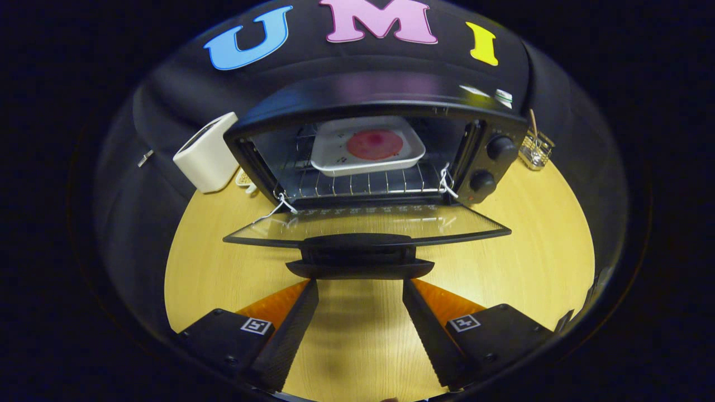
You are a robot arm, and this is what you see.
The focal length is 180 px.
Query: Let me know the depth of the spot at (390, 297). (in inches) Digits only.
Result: 8.0
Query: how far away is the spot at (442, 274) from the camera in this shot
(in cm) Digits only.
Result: 21.0
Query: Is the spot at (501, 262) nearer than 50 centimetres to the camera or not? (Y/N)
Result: Y.
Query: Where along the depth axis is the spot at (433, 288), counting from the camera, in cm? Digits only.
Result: 11.9
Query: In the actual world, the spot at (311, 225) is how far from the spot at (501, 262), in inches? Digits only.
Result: 11.8
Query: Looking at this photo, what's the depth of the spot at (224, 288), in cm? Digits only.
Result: 21.9
